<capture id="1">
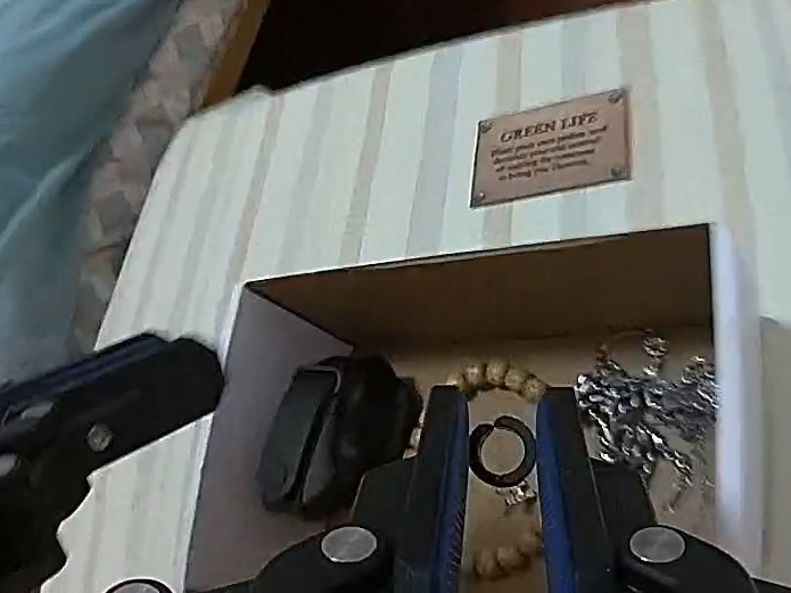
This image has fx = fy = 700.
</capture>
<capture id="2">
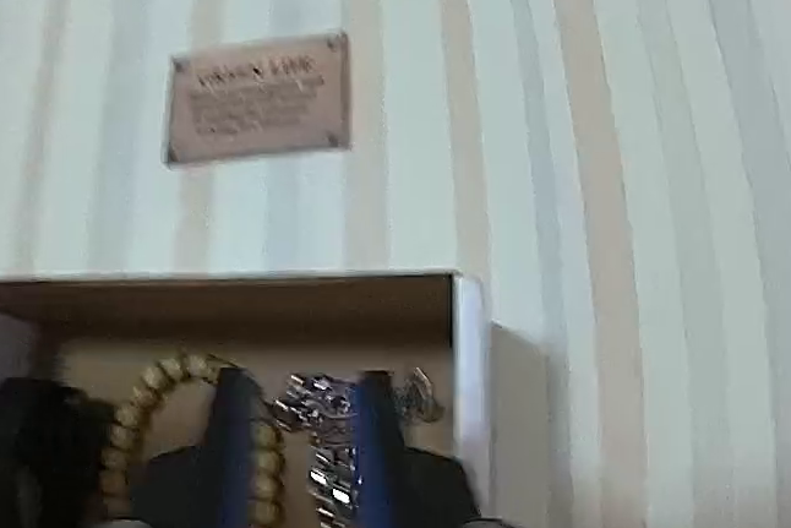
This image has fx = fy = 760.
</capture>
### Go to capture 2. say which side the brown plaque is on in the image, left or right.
left

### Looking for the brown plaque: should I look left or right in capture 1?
right

